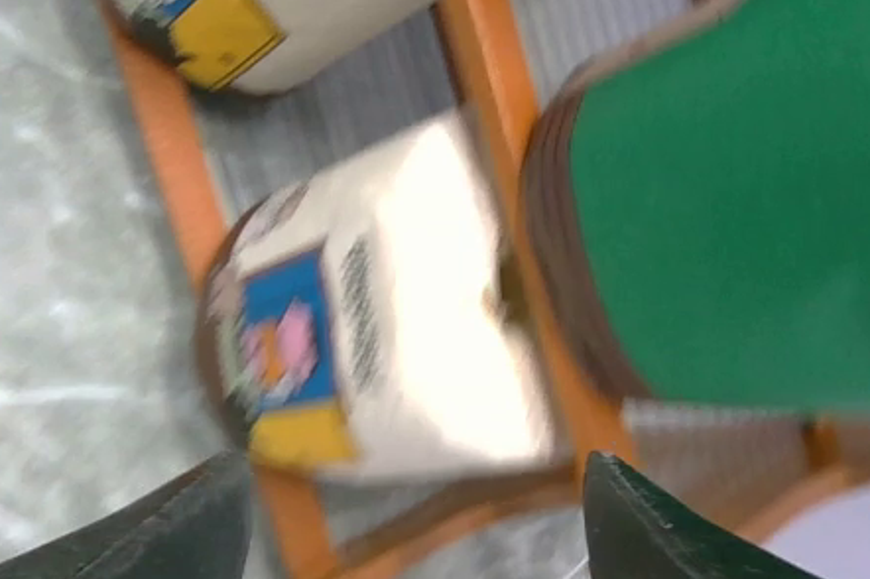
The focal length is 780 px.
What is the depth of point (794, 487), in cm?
26.9
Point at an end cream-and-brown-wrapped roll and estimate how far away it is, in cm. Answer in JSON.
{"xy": [390, 300], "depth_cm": 21.4}
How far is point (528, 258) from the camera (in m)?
0.217
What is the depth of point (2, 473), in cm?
27.1
